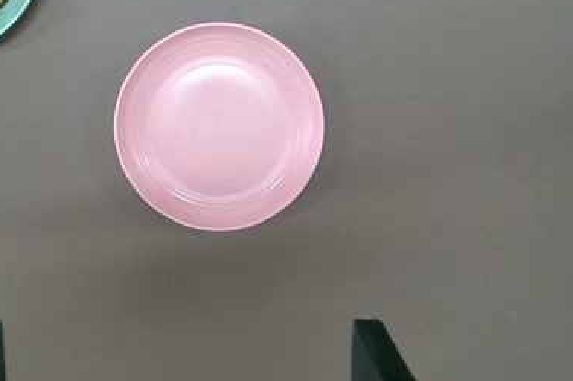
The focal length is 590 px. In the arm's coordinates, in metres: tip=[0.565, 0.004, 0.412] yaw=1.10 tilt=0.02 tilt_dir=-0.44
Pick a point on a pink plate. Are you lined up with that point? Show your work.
Pink plate: pixel (220, 125)
Spot straight below the gripper: (206, 127)
Error right in the picture ≈ 0.014 m
Error up in the picture ≈ 0.001 m
Picture right, in the arm's axes = (cos(yaw), sin(yaw)) = (cos(1.10), sin(1.10)) = (0.454, 0.891)
Picture up, in the arm's axes = (-sin(yaw), cos(yaw)) = (-0.891, 0.454)
Move = error right * picture right + error up * picture up = 0.014 * (0.454, 0.891) + 0.001 * (-0.891, 0.454) = (0.005, 0.013) m
New position = tip + move = (0.565, 0.004) + (0.005, 0.013) = (0.570, 0.017) m
Length of the move = sqrt(0.005^2 + 0.013^2) = 0.014 m
Lined up (within 0.02 m)? 0.014 < 0.02, so yes
